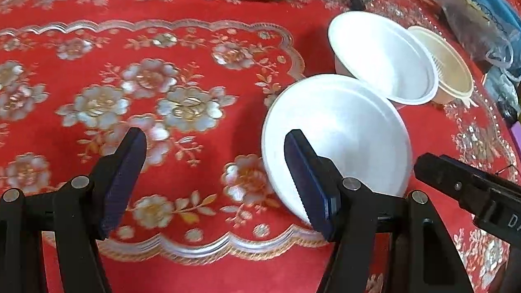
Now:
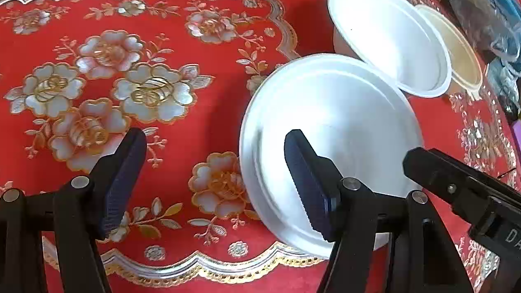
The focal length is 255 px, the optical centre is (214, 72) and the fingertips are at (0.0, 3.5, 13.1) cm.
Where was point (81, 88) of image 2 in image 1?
[128, 106]
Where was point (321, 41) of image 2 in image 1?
[324, 65]
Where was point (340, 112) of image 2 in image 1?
[340, 121]
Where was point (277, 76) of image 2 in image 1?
[287, 93]
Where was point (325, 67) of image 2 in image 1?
[327, 85]
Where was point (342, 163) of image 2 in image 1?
[344, 164]
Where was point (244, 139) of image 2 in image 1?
[264, 144]
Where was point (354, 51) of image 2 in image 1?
[350, 72]
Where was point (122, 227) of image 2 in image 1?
[167, 215]
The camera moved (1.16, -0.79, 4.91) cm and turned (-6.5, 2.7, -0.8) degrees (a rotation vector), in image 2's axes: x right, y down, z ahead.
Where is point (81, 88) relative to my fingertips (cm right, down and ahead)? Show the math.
In image 1: (128, 106)
Lens distortion: too large to triangulate
Depth: about 18.3 cm
Right of the camera: about -10.6 cm
Down from the camera: about 1.3 cm
From the fingertips = (right, down, depth) - fingertips = (-10.6, 1.3, 18.3) - (0.0, 3.5, 13.1) = (-10.6, -2.2, 5.2) cm
Between the fingers? no
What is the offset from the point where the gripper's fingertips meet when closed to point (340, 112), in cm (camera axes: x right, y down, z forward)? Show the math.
In image 1: (340, 121)
Lens distortion: too large to triangulate
Depth: about 17.0 cm
Right of the camera: about 9.3 cm
Down from the camera: about 3.0 cm
From the fingertips = (right, down, depth) - fingertips = (9.3, 3.0, 17.0) - (0.0, 3.5, 13.1) = (9.3, -0.5, 3.9) cm
Between the fingers? no
